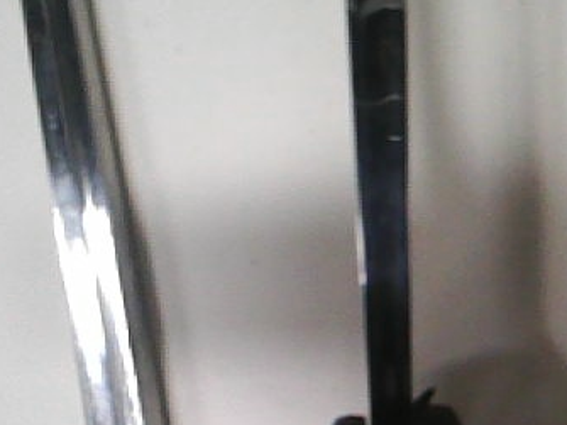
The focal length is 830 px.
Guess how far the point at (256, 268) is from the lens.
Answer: 13.1 cm
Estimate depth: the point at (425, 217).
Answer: 11.9 cm
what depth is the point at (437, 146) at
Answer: 11.6 cm
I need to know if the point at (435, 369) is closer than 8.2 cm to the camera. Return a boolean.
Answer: false
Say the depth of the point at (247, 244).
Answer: 13.0 cm
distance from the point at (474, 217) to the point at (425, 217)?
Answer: 0.7 cm
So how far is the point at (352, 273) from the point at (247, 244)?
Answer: 1.7 cm
